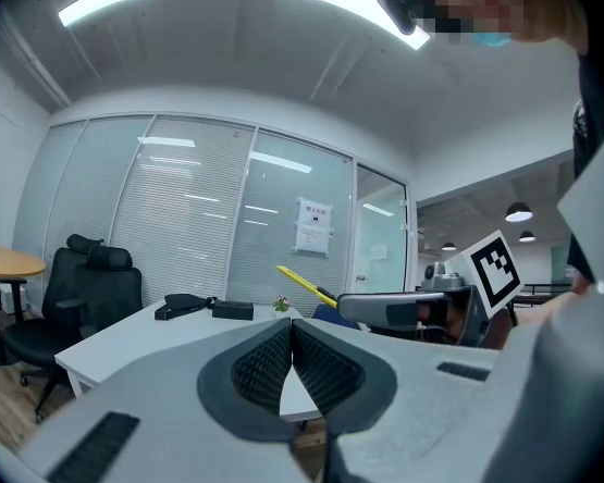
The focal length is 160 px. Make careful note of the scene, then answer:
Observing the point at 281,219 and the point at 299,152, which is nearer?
the point at 281,219

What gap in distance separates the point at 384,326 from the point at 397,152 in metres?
2.558

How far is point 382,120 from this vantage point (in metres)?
1.933

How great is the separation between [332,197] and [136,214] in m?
1.720

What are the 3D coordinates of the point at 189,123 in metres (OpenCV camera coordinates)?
(-1.024, -1.116, 1.130)

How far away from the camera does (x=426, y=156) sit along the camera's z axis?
183.5 centimetres

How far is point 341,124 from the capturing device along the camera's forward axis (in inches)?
66.29

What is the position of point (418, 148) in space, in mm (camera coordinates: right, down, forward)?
(1713, -1337, 1955)

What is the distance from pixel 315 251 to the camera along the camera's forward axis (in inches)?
55.63

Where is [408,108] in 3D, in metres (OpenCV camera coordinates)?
(1.600, -1.931, 1.797)

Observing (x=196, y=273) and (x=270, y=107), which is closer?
(x=196, y=273)

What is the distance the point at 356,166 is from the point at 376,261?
1.031 metres

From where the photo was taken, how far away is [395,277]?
177.7cm

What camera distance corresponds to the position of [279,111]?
143.8cm

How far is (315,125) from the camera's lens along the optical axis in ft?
5.122

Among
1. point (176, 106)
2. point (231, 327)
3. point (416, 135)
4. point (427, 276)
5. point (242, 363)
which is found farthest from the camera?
point (416, 135)

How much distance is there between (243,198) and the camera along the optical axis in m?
1.253

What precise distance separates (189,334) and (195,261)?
662mm

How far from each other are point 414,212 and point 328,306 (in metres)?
1.670

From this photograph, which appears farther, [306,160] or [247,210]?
[306,160]

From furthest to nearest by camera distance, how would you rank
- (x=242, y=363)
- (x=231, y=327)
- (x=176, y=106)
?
(x=176, y=106)
(x=231, y=327)
(x=242, y=363)

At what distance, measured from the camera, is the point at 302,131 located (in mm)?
1500

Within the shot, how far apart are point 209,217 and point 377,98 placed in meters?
2.627
